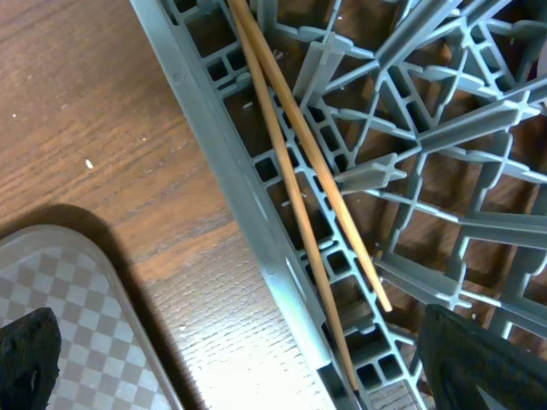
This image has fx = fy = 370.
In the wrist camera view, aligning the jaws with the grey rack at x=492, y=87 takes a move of 14.5 cm right and 4.6 cm up.
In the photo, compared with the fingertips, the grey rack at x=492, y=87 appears higher.
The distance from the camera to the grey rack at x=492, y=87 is 20.4 cm.
